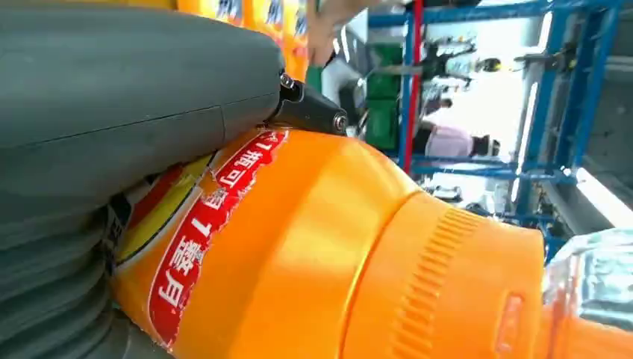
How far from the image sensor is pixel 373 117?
7.802 feet
